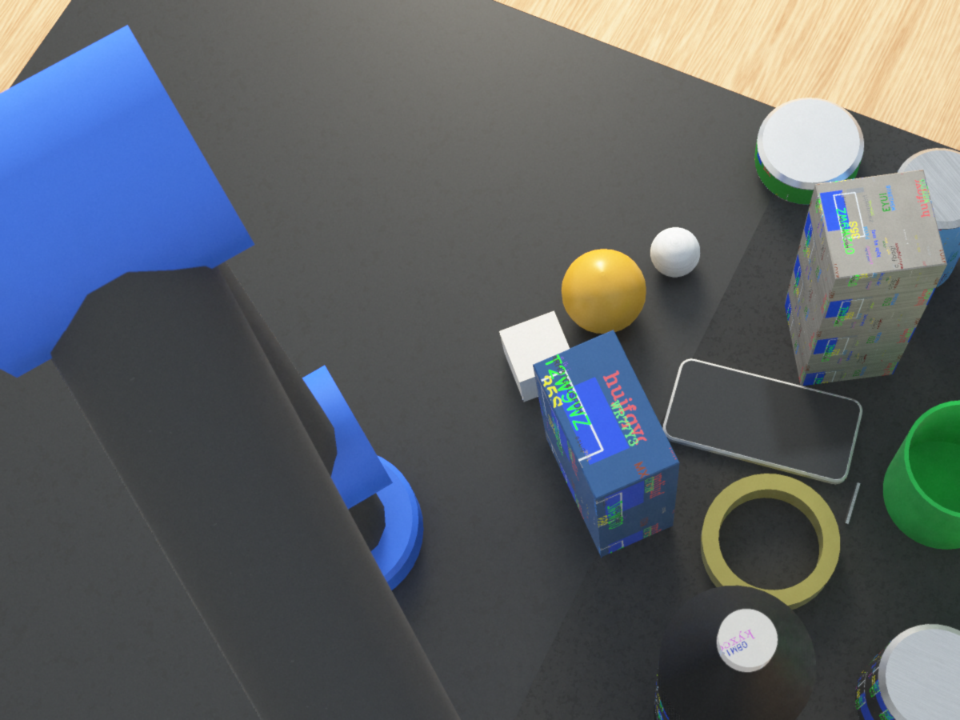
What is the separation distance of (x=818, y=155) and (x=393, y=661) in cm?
72.3

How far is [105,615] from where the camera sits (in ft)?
3.546

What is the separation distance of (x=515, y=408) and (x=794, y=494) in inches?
8.92

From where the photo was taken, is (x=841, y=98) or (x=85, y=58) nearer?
(x=85, y=58)

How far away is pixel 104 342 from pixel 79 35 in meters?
0.891

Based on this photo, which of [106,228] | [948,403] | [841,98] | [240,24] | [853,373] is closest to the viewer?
[106,228]

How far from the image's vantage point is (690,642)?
768mm

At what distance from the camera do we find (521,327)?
3.552 feet

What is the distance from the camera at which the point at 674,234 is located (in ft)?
3.628

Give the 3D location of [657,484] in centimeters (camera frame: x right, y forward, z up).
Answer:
(11.9, 93.1, -8.3)

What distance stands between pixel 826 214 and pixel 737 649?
33.1cm

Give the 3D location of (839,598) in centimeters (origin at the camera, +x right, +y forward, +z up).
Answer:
(26.6, 102.7, -17.6)

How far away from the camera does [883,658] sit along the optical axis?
0.905m

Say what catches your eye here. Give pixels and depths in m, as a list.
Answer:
- ball (603, 291): 1.067 m

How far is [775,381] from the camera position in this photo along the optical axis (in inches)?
42.66

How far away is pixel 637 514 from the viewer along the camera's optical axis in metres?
0.981

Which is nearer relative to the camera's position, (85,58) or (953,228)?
(85,58)

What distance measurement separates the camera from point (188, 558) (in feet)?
1.654
